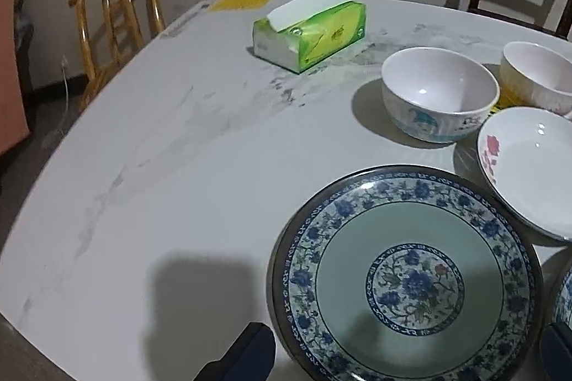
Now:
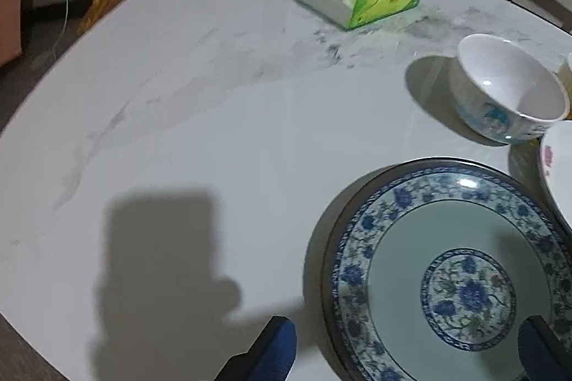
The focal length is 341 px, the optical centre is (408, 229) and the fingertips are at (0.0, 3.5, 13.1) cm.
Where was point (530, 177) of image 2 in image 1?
[475, 168]
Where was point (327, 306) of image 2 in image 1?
[277, 303]
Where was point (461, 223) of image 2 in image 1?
[402, 222]
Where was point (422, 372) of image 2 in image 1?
[369, 357]
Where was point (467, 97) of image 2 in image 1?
[395, 108]
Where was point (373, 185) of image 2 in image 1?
[315, 201]
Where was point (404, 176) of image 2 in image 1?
[343, 189]
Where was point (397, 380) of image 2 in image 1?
[345, 364]
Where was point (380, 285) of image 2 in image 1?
[327, 284]
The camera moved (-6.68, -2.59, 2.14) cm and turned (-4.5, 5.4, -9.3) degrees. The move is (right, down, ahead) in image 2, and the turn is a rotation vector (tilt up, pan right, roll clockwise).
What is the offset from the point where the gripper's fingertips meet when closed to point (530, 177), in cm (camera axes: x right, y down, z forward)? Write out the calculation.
Match in image 1: (475, 168)
Lens distortion: small
With the camera's turn undone = (475, 168) rotated by (4.5, -5.4, 9.3) degrees = (454, 150)
Shift in x = 454 - 530 = -76 px
Pixels from centre = 454 - 408 = 46 px
Depth = (focal length * move right - pixels from centre * move ahead) / shift = (341 * (-6.68) - 46 * 2.14) / (-76) = (-2277.88 - 98.44) / (-76) = -2376.32 / (-76) = 31.3 cm
Right of the camera ~ 11.8 cm
Down from the camera ~ -5.0 cm
From the fingertips = (right, down, depth) - fingertips = (11.8, -5.0, 31.3) - (0.0, 3.5, 13.1) = (11.8, -8.5, 18.2) cm
Between the fingers? no
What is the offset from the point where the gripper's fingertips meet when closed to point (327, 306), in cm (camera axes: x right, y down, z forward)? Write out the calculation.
Match in image 1: (277, 303)
Lens distortion: too large to triangulate
Estimated depth ~ 18.7 cm
Right of the camera ~ -4.6 cm
Down from the camera ~ 4.4 cm
From the fingertips = (right, down, depth) - fingertips = (-4.6, 4.4, 18.7) - (0.0, 3.5, 13.1) = (-4.6, 0.9, 5.6) cm
Between the fingers? no
